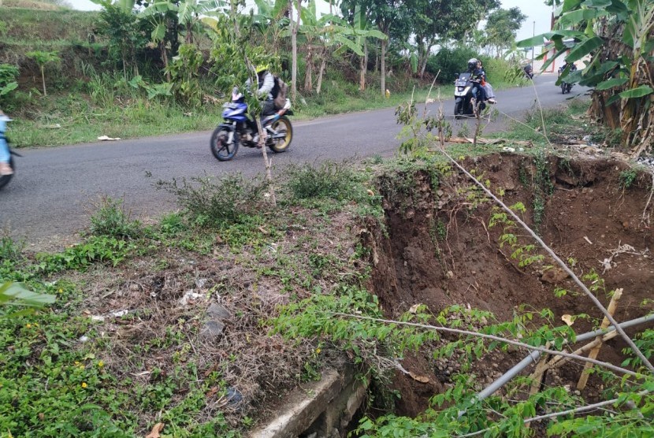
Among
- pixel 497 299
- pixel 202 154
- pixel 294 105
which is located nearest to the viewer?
pixel 497 299

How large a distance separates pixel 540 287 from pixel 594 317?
0.84 m

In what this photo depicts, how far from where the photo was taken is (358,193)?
5.27m

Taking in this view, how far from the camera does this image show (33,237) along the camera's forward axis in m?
4.15

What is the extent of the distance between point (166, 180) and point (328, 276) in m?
3.30

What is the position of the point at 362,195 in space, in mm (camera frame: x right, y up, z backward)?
(404, 262, -5211)

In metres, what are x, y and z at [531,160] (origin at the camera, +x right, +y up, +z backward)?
(3.17, 0.91, -7.16)

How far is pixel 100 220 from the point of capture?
407cm

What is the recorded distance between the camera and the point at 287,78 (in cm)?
1587

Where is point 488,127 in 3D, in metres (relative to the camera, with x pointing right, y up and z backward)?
(3.51, 2.00, -10.05)

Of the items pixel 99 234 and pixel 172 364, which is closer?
pixel 172 364

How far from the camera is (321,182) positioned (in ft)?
17.1

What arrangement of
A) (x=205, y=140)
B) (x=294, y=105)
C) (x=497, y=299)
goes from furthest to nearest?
1. (x=294, y=105)
2. (x=205, y=140)
3. (x=497, y=299)

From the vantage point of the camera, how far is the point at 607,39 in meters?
7.95

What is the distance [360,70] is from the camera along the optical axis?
63.9 feet

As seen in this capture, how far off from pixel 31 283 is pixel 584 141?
8.74 metres

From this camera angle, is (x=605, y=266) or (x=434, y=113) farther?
(x=434, y=113)

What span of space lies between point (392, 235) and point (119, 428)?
408cm

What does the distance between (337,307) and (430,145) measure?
387cm

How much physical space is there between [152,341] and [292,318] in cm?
103

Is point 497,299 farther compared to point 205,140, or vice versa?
point 205,140

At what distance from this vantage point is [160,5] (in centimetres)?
1228

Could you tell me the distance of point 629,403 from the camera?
206 cm
